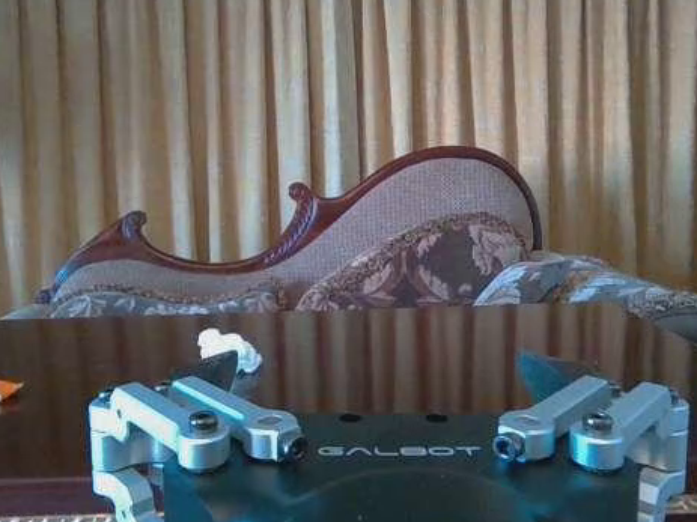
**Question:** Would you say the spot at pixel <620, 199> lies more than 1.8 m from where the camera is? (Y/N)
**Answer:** Y.

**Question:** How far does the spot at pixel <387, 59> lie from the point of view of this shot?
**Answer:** About 2.46 m.

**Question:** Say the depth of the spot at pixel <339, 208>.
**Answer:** About 2.02 m.

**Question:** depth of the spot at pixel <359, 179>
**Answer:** About 2.52 m.

